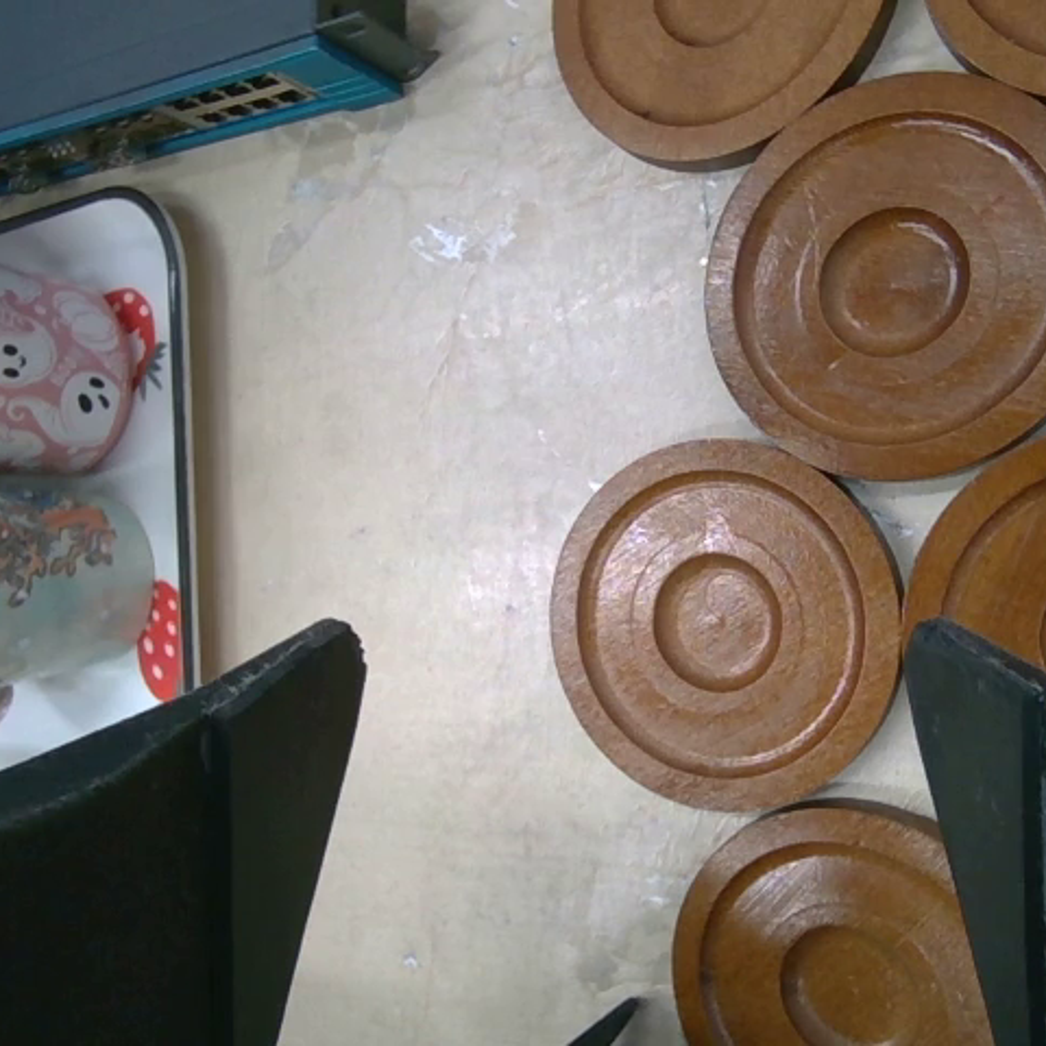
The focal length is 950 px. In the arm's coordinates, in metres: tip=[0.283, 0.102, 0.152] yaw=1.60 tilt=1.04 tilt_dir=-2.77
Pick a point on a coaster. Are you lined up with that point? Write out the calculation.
Coaster: pixel (916, 238)
Spot straight below the gripper: (863, 614)
Gap right in the image ~ 0.016 m
Gap up in the image ~ 0.103 m
Image right, in the arm's axes = (cos(yaw), sin(yaw)) = (cos(1.60), sin(1.60)) = (-0.029, 1.000)
Image up, in the arm's axes = (-sin(yaw), cos(yaw)) = (-1.000, -0.029)
Move = gap right * image right + gap up * image up = 0.016 * (-0.029, 1.000) + 0.103 * (-1.000, -0.029) = (-0.103, 0.013) m
New position = tip + move = (0.283, 0.102) + (-0.103, 0.013) = (0.180, 0.115) m
Distance to move = sqrt((-0.103)**2 + 0.013**2) = 0.104 m
Lined up (within 0.02 m)? 0.104 >= 0.02, so no
